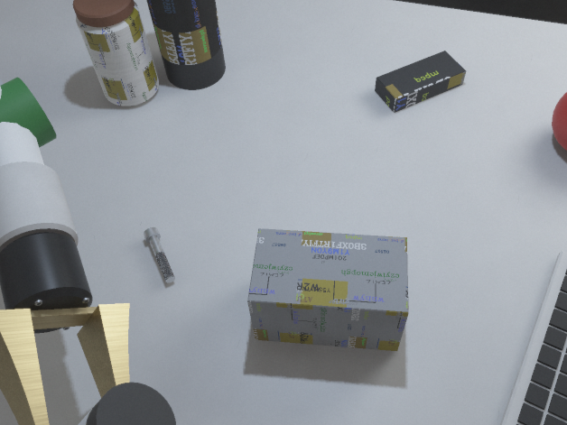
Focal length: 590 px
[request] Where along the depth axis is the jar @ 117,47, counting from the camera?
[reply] Approximately 64.4 centimeters.
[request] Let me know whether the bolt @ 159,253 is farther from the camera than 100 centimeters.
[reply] No
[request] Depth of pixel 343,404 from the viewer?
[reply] Maybe 50.1 centimeters.
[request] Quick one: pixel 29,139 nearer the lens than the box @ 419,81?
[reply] Yes
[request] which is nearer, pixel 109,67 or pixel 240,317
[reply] Pixel 240,317 is closer to the camera.
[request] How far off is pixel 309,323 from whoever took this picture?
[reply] That's 49.7 centimeters.
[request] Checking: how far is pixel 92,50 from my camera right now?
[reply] 65.1 centimeters, roughly.
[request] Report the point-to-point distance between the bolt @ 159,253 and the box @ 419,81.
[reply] ~35.9 centimeters
